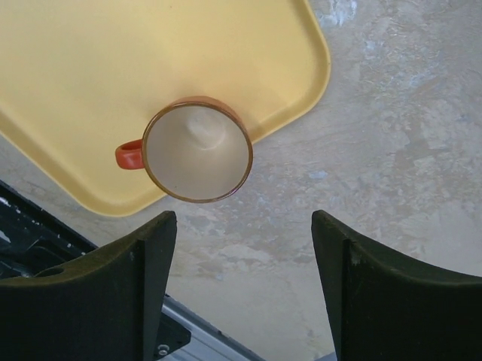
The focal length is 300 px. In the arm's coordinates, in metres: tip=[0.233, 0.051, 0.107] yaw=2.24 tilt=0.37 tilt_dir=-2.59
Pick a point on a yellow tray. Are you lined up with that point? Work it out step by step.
Yellow tray: at (91, 68)
Where the gripper would land: (241, 180)
Error right in the image ≈ -0.099 m
Error up in the image ≈ 0.058 m
Image right, in the arm's axes = (cos(yaw), sin(yaw)) = (cos(2.24), sin(2.24)) = (-0.620, 0.784)
Image up, in the arm's axes = (-sin(yaw), cos(yaw)) = (-0.784, -0.620)
Move = error right × image right + error up × image up = -0.099 × (-0.620, 0.784) + 0.058 × (-0.784, -0.620) = (0.016, -0.114) m
Target = tip + move = (0.233, 0.051) + (0.016, -0.114) = (0.249, -0.063) m
Distance to move = √(0.016² + (-0.114)²) = 0.115 m
Lined up (within 0.02 m)? 0.115 ≥ 0.02, so no
